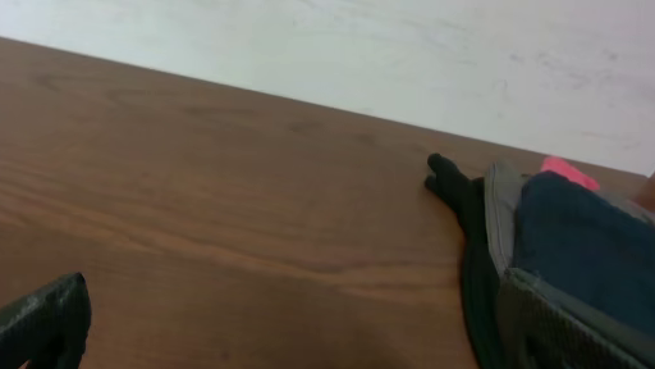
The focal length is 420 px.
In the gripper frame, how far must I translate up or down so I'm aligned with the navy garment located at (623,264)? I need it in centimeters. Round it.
Move 15 cm down.

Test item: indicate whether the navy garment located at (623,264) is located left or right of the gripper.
Should be right.

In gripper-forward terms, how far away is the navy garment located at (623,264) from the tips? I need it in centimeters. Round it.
Estimated 19 cm.

